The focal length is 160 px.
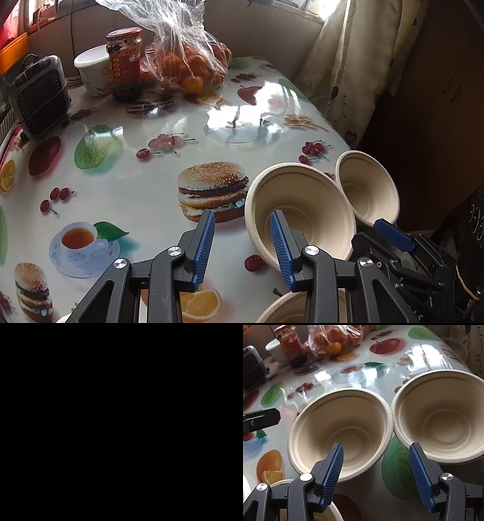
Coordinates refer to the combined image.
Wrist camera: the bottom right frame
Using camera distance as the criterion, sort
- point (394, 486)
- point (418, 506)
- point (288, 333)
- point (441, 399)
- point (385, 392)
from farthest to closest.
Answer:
point (288, 333) → point (385, 392) → point (441, 399) → point (394, 486) → point (418, 506)

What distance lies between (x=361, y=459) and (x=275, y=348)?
0.448 m

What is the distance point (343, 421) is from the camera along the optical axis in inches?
8.92

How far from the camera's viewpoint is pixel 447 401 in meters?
0.192

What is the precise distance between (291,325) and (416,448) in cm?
43.9

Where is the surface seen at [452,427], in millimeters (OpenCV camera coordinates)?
(115, 9, 181)

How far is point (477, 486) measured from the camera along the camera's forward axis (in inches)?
2.71

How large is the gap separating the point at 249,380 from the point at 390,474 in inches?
19.87

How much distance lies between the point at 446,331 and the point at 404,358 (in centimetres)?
44.7

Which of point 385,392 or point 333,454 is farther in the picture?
point 385,392

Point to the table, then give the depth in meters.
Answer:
[439,359], 0.266 meters

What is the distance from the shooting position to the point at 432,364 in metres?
0.266

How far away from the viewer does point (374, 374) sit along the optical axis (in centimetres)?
30.3

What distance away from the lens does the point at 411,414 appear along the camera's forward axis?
0.190 m

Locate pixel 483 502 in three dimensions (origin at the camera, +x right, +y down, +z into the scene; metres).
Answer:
(0.062, 0.045, 0.058)

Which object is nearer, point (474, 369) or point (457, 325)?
point (474, 369)

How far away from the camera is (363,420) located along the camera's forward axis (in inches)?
8.30

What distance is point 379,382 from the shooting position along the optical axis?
28.2 centimetres
